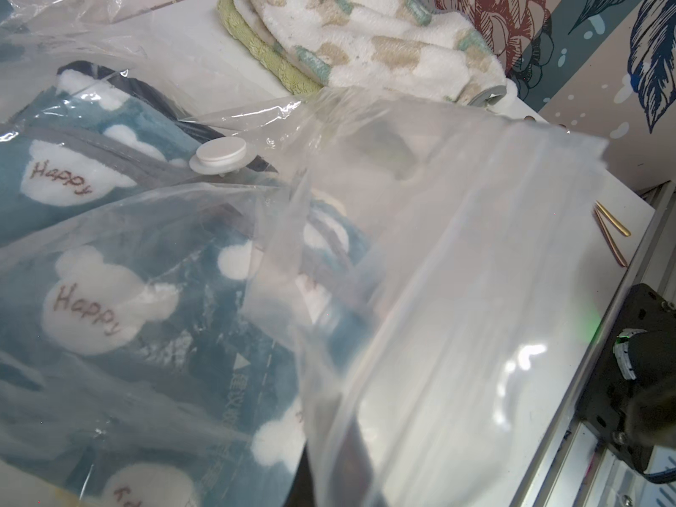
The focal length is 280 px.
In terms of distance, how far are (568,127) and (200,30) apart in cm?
63.0

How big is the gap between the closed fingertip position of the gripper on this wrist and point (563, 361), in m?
0.344

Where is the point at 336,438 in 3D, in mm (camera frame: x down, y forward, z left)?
(49, 82, 0)

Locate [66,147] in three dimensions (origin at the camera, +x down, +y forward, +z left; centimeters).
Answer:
(-7.4, 20.4, 20.2)

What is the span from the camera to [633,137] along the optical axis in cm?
46.6

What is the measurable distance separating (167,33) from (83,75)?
0.723 ft

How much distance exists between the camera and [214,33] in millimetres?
402

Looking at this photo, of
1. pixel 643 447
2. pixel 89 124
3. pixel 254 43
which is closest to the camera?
pixel 89 124

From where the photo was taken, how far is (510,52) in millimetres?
509

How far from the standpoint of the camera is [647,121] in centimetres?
44.4

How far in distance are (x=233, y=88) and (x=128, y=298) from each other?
30.8 cm

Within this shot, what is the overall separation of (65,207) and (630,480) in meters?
0.537

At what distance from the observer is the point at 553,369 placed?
1.039 feet

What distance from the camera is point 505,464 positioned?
27.4 centimetres

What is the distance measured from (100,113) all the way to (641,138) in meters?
0.718

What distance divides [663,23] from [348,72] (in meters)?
0.424

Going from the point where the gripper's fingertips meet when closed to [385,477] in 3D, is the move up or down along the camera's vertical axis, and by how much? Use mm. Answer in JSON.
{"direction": "down", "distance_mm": 124}

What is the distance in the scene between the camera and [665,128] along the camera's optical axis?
17.15 inches

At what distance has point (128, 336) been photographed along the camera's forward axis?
168 millimetres

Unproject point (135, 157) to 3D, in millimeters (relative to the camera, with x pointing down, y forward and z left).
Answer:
(-73, 223, 163)

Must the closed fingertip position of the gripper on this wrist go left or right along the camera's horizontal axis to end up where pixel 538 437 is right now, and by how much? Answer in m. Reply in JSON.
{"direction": "right", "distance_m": 0.201}

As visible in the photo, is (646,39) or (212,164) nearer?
(212,164)

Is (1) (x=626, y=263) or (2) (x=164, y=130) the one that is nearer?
(2) (x=164, y=130)

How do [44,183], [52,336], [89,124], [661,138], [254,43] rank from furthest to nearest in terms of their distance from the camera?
[661,138] > [254,43] > [89,124] > [44,183] > [52,336]

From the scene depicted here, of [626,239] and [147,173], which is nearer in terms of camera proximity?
[147,173]

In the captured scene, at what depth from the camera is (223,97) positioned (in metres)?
0.364

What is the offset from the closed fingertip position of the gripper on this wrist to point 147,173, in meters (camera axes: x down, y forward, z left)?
(-0.108, 0.126, 0.150)
